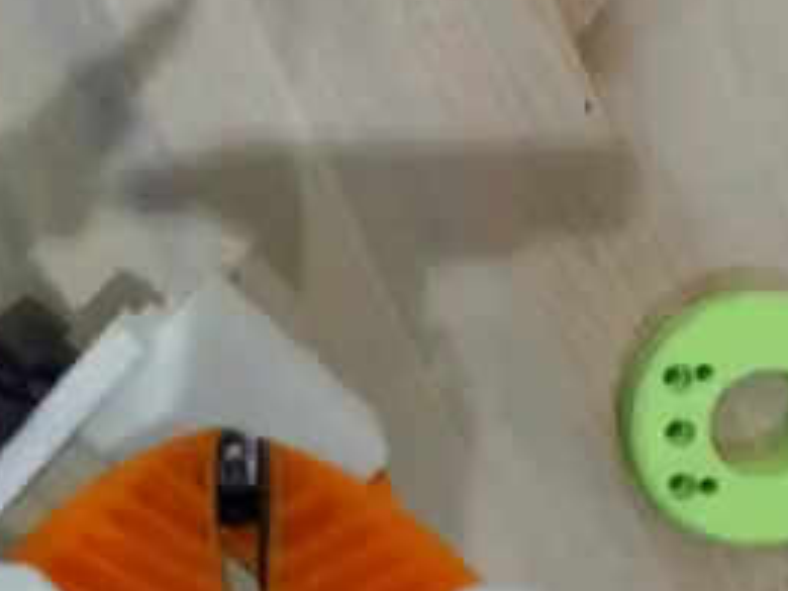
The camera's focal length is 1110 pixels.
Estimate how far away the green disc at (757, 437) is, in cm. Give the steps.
Actual span ≈ 8.8 cm
Edges: (757, 292), (757, 544)
Apparent span = 544 - 292 = 252 px
Distance = focal length × actual span / apparent span = 1110 × 8.8 / 252 = 38.8 cm
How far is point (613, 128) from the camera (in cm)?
38.2
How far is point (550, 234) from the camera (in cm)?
39.0
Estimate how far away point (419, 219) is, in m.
0.391
